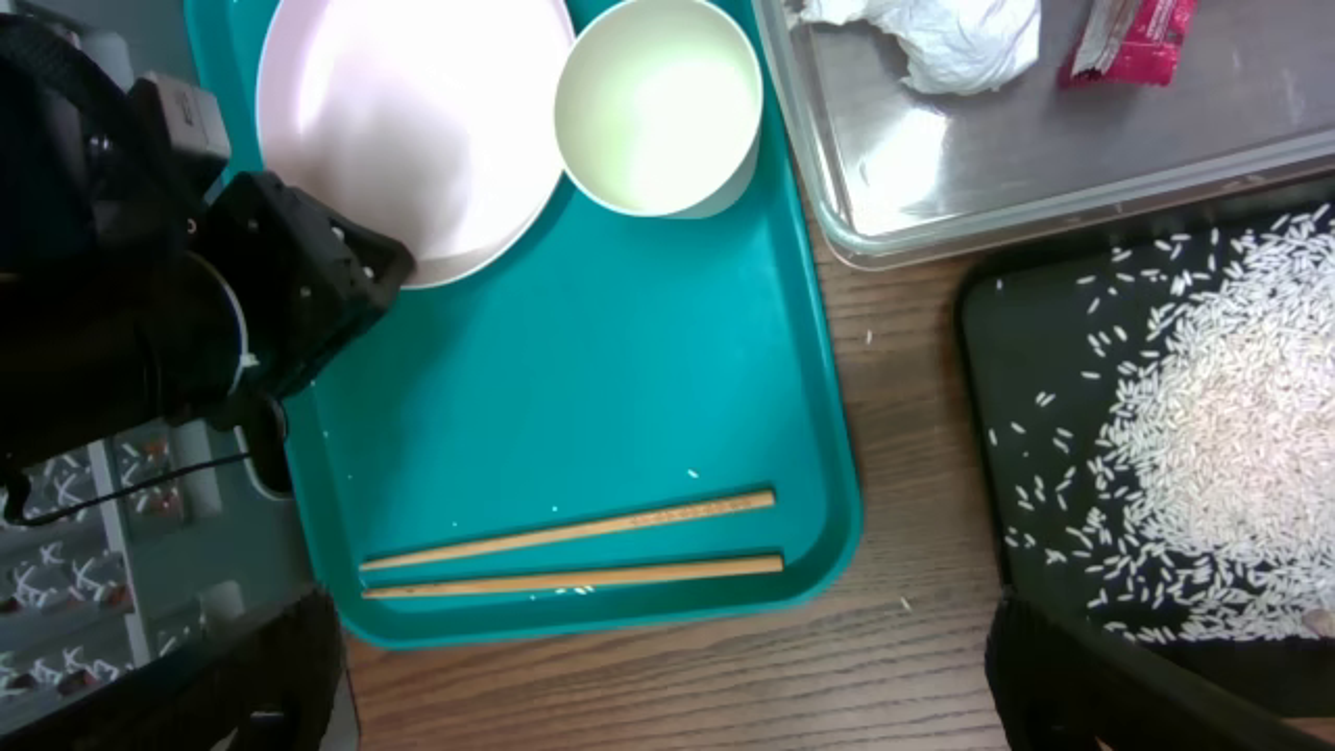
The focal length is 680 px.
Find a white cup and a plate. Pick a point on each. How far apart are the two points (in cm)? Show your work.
White cup: pixel (660, 90), depth: about 28.8 cm
Plate: pixel (405, 90), depth: about 35.7 cm
Difference across the image: about 13.8 cm
Depth difference = 35.7 - 28.8 = 6.9 cm
Straight-line distance = sqrt(difference across the image^2 + depth difference^2) = sqrt(13.8^2 + 6.9^2) = 15.4 cm
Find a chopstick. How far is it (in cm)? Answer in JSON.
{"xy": [720, 507], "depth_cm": 32.8}
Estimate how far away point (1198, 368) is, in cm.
26.9
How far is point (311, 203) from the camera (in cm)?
27.7
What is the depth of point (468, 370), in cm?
36.2
